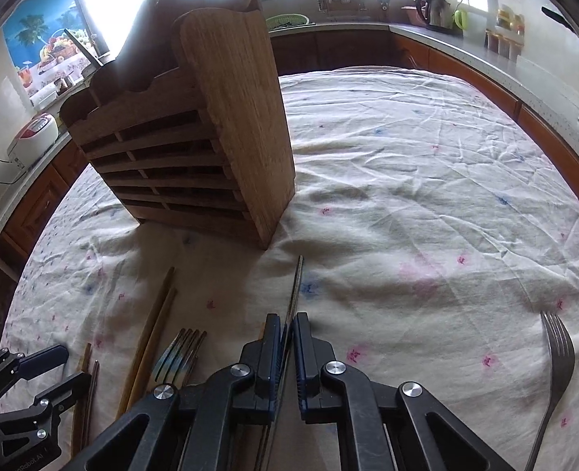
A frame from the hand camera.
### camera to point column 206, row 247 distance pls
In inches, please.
6.6 inches

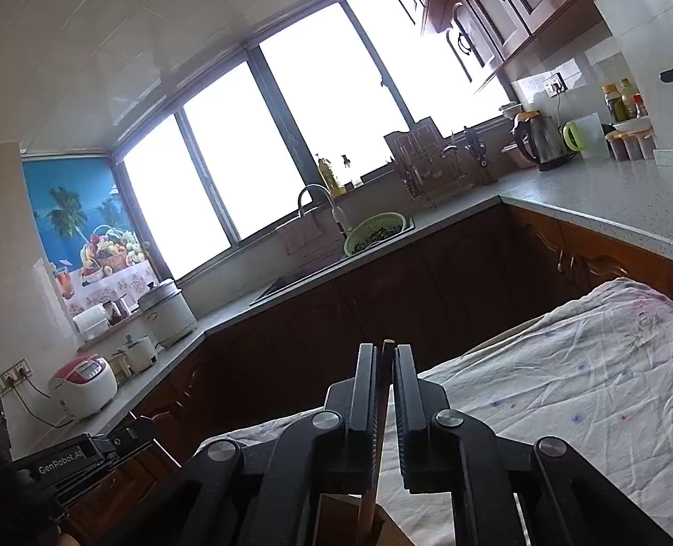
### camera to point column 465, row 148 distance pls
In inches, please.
56.5 inches

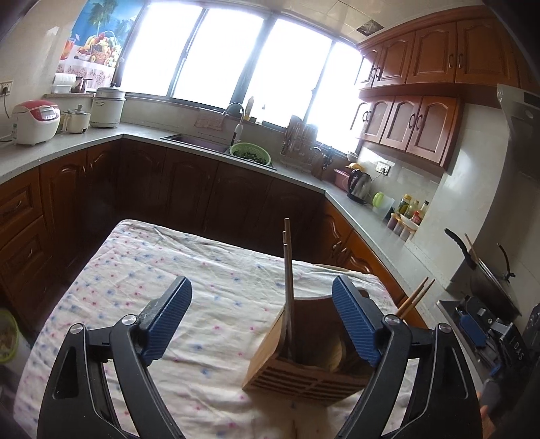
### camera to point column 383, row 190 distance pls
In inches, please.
57.7 inches

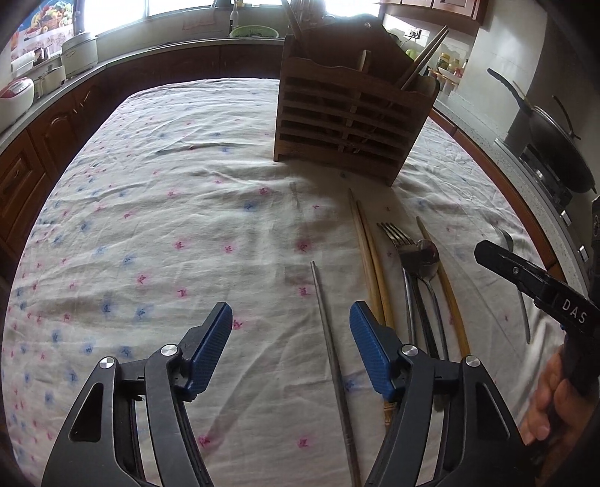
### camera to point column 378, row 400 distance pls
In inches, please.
4.6 inches

